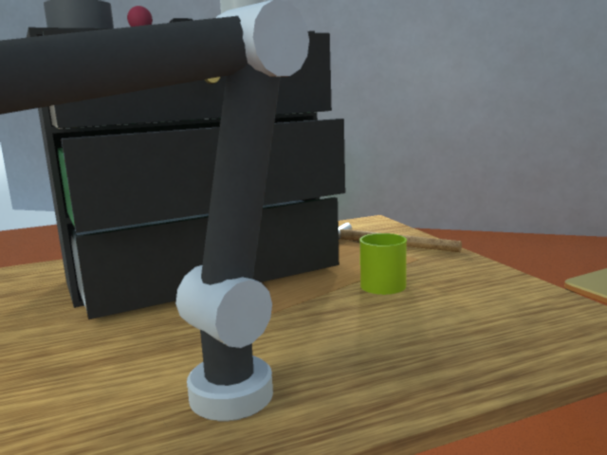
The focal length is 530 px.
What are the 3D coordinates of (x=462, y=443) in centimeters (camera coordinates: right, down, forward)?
(54.2, 73.6, 180.5)

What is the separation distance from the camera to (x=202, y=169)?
865 millimetres

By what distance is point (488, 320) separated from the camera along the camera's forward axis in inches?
32.43

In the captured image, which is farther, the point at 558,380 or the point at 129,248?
the point at 129,248

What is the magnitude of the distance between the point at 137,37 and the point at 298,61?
0.565 feet

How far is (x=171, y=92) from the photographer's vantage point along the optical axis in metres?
0.858

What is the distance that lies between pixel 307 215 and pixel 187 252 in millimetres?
240

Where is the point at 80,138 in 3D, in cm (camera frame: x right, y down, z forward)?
(-32.5, -12.9, 77.0)

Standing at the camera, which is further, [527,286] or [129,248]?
[527,286]

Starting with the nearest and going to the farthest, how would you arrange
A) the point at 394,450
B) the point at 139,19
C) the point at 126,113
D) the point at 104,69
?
the point at 104,69, the point at 394,450, the point at 126,113, the point at 139,19

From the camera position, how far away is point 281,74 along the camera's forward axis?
1.847ft

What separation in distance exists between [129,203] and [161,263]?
0.418 feet

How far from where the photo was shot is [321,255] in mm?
1045

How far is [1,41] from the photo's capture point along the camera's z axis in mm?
436

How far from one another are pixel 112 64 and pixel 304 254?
61.3 centimetres

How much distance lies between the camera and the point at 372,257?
36.75 inches

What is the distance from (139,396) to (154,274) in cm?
27.5

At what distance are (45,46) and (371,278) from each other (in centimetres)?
65.1

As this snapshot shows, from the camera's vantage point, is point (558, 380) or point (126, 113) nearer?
point (558, 380)

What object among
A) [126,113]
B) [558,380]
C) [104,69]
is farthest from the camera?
[126,113]

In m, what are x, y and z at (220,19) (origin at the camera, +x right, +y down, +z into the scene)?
(-0.085, -0.214, 0.543)

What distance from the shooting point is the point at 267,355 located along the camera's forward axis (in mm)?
743

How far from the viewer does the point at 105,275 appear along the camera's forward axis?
85.6 cm
